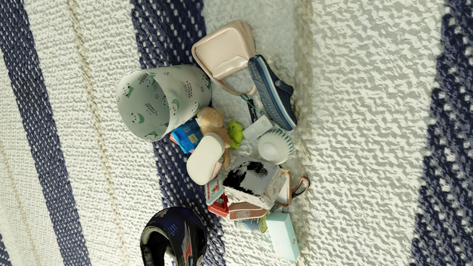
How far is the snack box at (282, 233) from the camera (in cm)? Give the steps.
Opposite edges: (275, 212), (289, 260)
Real size across the line of sight ≈ 17.7 cm
Size in pixels = √((289 − 275)² + (260 − 212)²) = 50 px
Focal length ≈ 340 px
Distance = focal length × real size ÷ size in pixels = 340 × 17.7 ÷ 50 = 120.4 cm
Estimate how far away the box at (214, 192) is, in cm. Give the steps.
Opposite edges: (217, 173), (226, 216)
Real size across the line of sight ≈ 15.6 cm
Size in pixels = √((226 − 217)² + (216 − 173)²) = 44 px
Distance = focal length × real size ÷ size in pixels = 340 × 15.6 ÷ 44 = 120.5 cm
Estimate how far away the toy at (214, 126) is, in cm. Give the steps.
Opposite edges: (202, 107), (228, 165)
Real size across the line of sight ≈ 22.0 cm
Size in pixels = √((228 − 202)² + (165 − 107)²) = 64 px
Distance = focal length × real size ÷ size in pixels = 340 × 22.0 ÷ 64 = 116.9 cm
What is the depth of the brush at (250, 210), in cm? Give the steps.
Opposite edges: (229, 213), (268, 210)
Real size across the line of sight ≈ 13.9 cm
Size in pixels = √((268 − 229)² + (213 − 210)²) = 39 px
Distance = focal length × real size ÷ size in pixels = 340 × 13.9 ÷ 39 = 121.2 cm
